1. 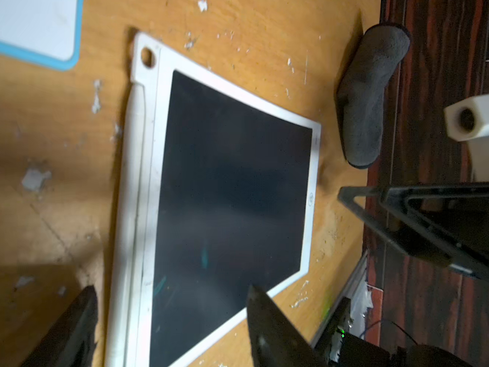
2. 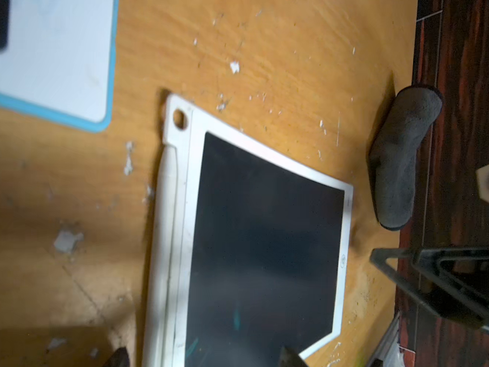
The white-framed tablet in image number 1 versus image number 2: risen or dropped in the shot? risen
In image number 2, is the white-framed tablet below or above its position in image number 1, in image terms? below
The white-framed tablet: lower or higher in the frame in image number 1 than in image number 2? higher
